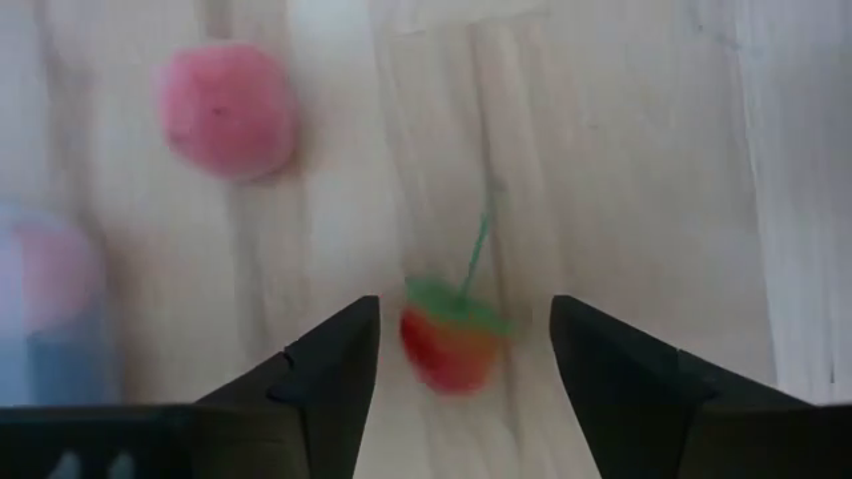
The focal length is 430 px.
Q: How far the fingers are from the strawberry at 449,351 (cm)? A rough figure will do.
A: Roughly 1 cm
